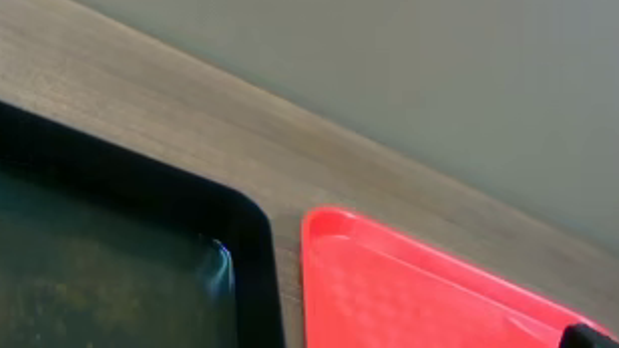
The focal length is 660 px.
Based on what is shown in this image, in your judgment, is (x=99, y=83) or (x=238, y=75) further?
(x=238, y=75)

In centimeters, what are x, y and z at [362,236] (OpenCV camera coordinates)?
(3.7, 4.5, 49.3)

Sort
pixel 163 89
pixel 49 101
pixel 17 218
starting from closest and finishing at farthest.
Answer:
pixel 17 218 → pixel 49 101 → pixel 163 89

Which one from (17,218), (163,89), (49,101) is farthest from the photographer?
(163,89)

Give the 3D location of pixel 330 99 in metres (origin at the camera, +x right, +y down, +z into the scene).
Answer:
(0.019, -0.075, 0.657)

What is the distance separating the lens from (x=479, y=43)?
63.2 centimetres

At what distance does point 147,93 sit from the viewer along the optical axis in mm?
513

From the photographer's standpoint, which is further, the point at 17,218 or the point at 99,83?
the point at 99,83

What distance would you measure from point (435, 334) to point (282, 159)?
18.2 centimetres

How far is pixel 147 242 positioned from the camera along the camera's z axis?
370 millimetres

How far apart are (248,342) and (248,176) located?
0.178 metres

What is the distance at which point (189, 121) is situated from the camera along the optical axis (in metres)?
0.514

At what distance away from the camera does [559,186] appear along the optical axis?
72.5 centimetres

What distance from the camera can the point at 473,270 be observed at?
52.2cm

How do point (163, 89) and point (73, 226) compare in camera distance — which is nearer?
point (73, 226)

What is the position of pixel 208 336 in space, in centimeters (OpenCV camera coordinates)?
(-5.3, 8.4, 33.9)

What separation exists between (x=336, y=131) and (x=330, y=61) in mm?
69

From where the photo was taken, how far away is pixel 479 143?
69.3 cm

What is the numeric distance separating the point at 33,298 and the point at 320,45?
1.311 ft

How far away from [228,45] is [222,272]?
30.0cm

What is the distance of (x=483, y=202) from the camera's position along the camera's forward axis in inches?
27.37

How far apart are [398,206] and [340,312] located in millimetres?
188

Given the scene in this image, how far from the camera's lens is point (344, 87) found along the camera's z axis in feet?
2.134
